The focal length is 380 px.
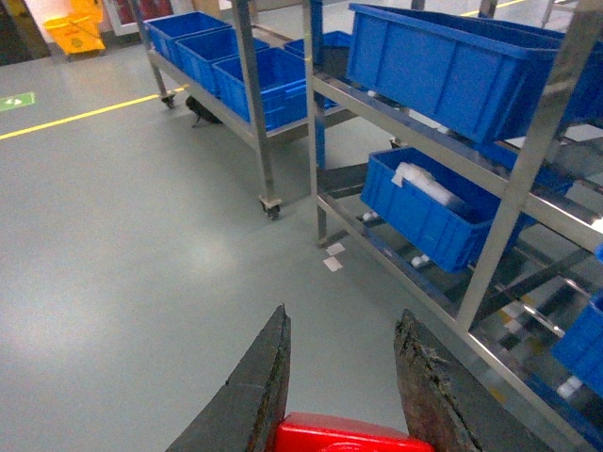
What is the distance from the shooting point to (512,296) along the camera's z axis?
1008 mm

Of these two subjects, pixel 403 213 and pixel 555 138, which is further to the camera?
pixel 403 213

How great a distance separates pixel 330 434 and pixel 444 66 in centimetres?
80.3

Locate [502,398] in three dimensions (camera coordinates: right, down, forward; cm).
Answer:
(54.2, 45.6, 104.8)

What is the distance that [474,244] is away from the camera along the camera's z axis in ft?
3.233

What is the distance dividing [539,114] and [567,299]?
38.88 inches

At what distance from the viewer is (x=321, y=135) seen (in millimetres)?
1172

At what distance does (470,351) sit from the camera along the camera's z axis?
1157mm

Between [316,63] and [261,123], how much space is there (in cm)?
38.1

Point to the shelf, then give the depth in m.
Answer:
(316, 141), 1.174 m

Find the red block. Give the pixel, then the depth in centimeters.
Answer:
(344, 436), 7.6 centimeters

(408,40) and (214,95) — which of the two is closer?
(408,40)

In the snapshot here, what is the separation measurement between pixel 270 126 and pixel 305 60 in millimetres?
413

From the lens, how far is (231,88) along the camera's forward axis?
1.504 metres

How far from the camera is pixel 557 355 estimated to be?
0.843m

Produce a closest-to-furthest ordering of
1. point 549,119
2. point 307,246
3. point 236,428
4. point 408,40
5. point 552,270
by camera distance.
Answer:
point 236,428
point 549,119
point 408,40
point 552,270
point 307,246

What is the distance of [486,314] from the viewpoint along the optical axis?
3.133 feet

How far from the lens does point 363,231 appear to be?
1.169 m

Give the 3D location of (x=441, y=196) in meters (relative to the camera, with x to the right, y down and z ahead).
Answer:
(0.362, -0.106, 1.026)
